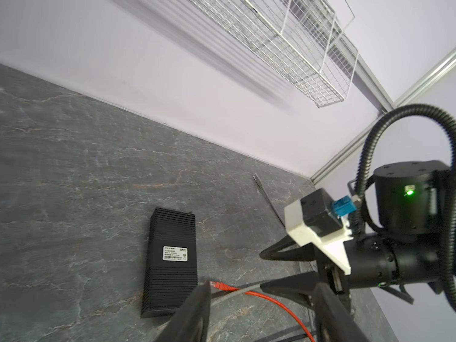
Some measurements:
1. Would you mind estimating how wide the black finned box seen at (170, 266) is? In millimetres, please.
69 mm
2. For this image, determine the depth of the black finned box seen at (170, 266). In millimetres, please.
289 mm
